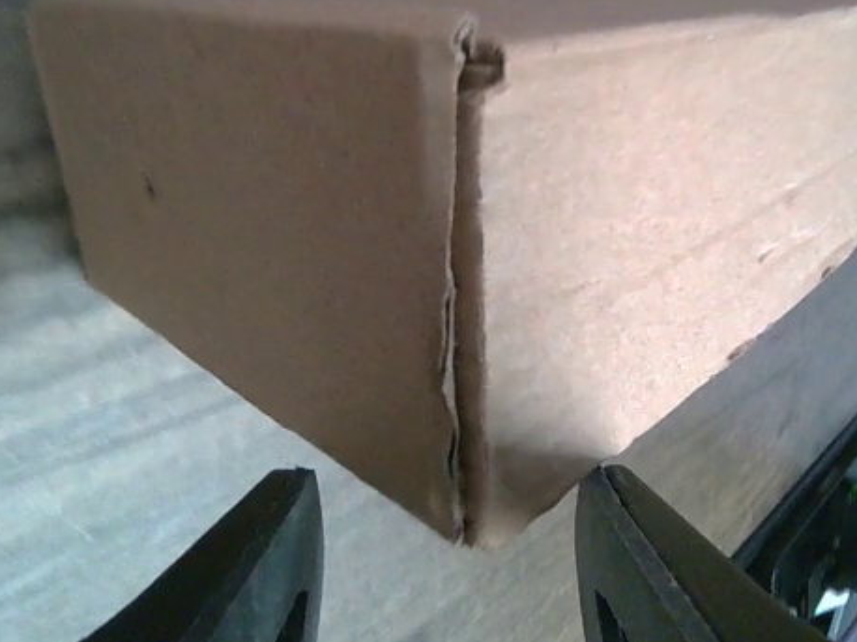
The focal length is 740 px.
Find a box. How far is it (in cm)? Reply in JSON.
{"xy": [464, 225], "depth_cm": 6.2}
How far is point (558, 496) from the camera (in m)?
0.085
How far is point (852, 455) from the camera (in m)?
0.470
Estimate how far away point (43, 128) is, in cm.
12.4
